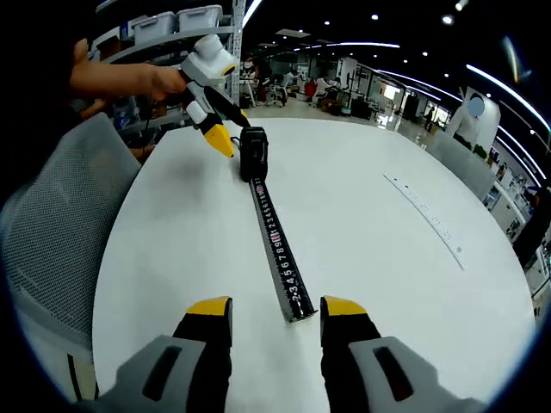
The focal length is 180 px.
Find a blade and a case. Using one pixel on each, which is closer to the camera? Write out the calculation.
Blade: pixel (273, 235), depth ≈ 22.3 cm
Case: pixel (253, 154), depth ≈ 28.7 cm
Depths: 22.3 < 28.7
Closer to the camera: blade
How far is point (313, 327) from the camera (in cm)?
15.3
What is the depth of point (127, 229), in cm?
21.5
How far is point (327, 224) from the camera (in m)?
0.258
